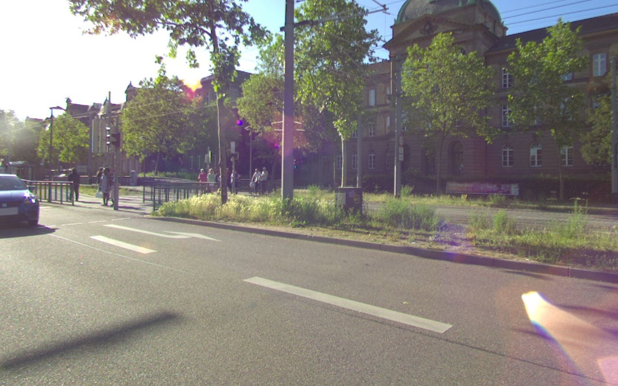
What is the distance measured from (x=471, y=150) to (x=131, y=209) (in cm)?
4231

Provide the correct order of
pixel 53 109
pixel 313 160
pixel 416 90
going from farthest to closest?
pixel 313 160
pixel 416 90
pixel 53 109

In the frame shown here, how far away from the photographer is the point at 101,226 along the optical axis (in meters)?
12.2

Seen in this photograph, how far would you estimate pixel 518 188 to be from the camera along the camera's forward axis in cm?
2801

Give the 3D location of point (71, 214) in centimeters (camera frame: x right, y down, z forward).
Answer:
(-854, 74, 1580)

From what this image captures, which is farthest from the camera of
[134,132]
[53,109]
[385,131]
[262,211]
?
[385,131]

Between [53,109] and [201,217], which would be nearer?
[201,217]

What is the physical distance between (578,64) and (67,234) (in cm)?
2723

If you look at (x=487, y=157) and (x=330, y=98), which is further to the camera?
(x=487, y=157)

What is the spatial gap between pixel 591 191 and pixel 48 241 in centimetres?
2707

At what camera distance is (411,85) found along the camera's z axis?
100ft

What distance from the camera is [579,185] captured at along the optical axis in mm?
25645

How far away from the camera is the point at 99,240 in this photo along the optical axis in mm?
9695

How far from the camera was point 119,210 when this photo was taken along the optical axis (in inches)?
670

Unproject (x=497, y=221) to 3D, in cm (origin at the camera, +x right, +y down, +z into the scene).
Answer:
(441, 64, 1019)

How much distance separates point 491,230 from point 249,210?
20.1 feet

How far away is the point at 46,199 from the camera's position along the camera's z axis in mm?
20868

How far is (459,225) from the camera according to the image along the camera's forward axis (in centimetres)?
1028

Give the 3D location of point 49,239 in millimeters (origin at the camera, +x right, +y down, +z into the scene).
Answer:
(-5831, 1009, 9907)

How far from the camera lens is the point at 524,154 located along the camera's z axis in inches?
1963

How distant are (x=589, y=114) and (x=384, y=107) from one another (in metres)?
27.4

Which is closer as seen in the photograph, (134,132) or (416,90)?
(416,90)

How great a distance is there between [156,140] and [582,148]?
162ft
